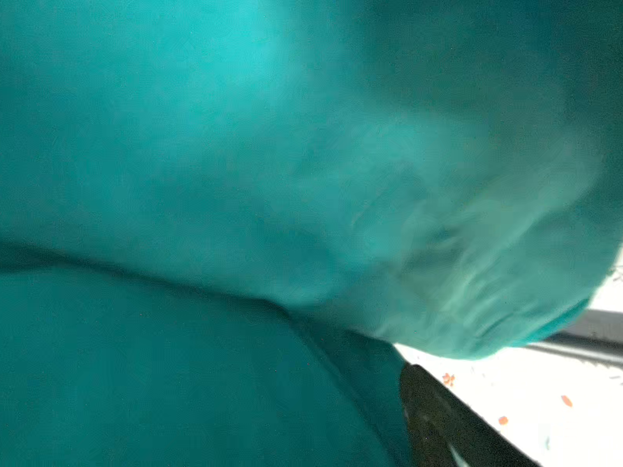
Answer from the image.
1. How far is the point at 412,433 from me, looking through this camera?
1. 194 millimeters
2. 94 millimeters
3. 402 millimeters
2. 94 millimeters
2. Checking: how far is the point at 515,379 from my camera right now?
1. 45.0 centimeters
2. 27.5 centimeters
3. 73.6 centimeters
2. 27.5 centimeters
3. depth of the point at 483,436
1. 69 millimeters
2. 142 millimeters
1. 69 millimeters
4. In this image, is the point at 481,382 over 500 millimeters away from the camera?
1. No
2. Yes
1. No
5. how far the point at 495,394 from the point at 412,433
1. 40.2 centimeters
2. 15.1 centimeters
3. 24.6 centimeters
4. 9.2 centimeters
3. 24.6 centimeters
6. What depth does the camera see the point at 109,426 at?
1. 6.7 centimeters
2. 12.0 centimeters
1. 6.7 centimeters
